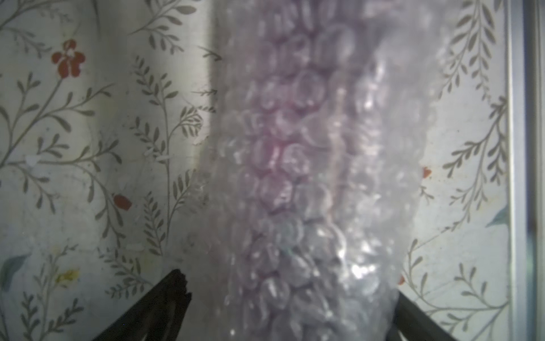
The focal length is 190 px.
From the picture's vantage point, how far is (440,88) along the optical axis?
0.357 ft

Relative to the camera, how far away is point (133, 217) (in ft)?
0.365

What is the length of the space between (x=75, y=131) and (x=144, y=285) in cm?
9.2

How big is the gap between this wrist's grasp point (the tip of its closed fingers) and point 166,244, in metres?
0.065

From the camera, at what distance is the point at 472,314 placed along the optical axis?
4.63 inches

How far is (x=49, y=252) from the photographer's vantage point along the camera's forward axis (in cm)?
11.2

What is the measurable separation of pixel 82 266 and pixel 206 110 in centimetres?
11.4

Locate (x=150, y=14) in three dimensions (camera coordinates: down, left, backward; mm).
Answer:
(-80, 67, -105)

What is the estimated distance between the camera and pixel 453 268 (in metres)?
0.116

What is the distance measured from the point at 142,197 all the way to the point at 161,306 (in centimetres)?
5.8

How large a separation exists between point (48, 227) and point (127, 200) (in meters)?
0.048

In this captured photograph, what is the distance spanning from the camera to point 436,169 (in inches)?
4.43

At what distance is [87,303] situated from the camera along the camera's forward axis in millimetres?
114

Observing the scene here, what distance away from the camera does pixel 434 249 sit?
11.5 cm

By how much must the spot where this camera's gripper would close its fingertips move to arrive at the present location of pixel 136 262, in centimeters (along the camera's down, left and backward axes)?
(0.0, 8.0, -1.7)

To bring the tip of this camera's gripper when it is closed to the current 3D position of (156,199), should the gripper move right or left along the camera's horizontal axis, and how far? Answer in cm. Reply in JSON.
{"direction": "left", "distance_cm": 6.7}

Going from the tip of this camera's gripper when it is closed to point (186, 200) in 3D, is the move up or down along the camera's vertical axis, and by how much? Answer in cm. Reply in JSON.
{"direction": "up", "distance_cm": 3.4}

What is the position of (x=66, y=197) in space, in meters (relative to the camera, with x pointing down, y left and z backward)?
(0.015, 0.119, -0.110)

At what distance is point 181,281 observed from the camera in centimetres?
9.4

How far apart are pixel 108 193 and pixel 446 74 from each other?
20.6 centimetres

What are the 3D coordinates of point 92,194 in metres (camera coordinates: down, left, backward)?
(0.013, 0.104, -0.110)

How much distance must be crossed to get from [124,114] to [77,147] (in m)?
0.033
